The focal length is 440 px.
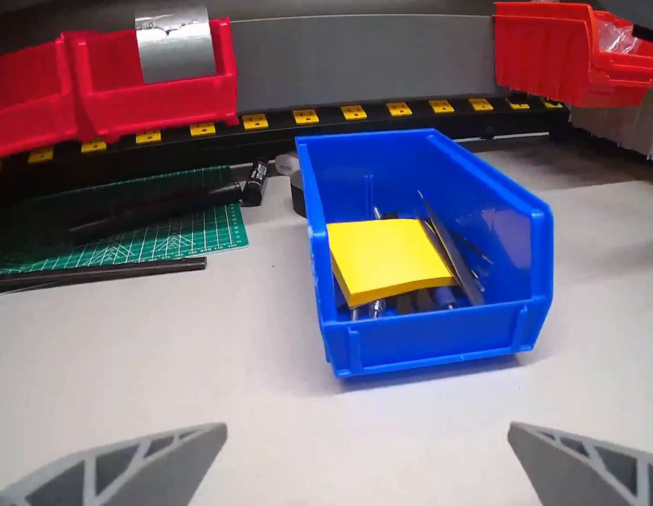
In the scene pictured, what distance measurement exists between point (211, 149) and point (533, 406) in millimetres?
481

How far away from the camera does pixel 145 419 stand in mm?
187

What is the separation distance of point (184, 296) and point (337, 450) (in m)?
0.160

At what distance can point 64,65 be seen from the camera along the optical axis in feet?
0.918

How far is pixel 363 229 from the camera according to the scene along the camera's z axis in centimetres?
28.3

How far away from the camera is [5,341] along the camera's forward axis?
0.819 feet

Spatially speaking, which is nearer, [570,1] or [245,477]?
[245,477]

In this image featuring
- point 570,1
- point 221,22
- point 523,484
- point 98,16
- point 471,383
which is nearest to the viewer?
point 523,484

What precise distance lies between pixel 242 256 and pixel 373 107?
352 millimetres

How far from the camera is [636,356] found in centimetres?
19.6

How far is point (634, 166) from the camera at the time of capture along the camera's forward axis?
481 millimetres

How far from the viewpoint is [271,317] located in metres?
0.253

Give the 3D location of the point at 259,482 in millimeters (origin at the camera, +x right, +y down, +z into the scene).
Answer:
(-26, 86, 154)

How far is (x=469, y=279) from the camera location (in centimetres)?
22.2

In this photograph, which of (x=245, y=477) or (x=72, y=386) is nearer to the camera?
(x=245, y=477)

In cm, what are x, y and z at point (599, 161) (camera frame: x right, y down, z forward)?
(33.3, -12.0, 50.1)

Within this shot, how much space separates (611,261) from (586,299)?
6.2cm

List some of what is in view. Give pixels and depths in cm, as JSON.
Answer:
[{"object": "yellow notepad", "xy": [386, 258], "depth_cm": 25.4}, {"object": "blue tool box", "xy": [426, 263], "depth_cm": 24.8}]
